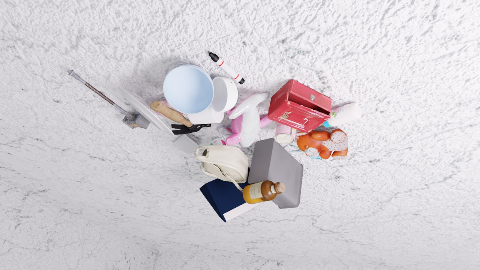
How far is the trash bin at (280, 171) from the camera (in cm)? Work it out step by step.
Edges: (275, 140), (275, 203)
Actual size across the view ≈ 24.2 cm
Apparent size = 203 − 140 = 63 px
Focal length ≈ 340 px
Distance = focal length × actual size ÷ apparent size = 340 × 24.2 ÷ 63 = 130.6 cm
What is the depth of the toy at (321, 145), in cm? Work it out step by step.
Edges: (296, 143), (347, 139)
Actual size across the view ≈ 17.4 cm
Apparent size = √((347 − 296)² + (143 − 139)²) = 51 px
Distance = focal length × actual size ÷ apparent size = 340 × 17.4 ÷ 51 = 116.0 cm
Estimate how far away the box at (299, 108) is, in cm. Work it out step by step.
Edges: (272, 95), (328, 118)
Actual size across the view ≈ 18.2 cm
Apparent size = √((328 − 272)² + (118 − 95)²) = 61 px
Distance = focal length × actual size ÷ apparent size = 340 × 18.2 ÷ 61 = 101.4 cm
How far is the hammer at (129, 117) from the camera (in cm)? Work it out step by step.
Edges: (68, 74), (148, 126)
Actual size across the view ≈ 33.2 cm
Apparent size = √((148 − 68)² + (126 − 74)²) = 95 px
Distance = focal length × actual size ÷ apparent size = 340 × 33.2 ÷ 95 = 118.8 cm
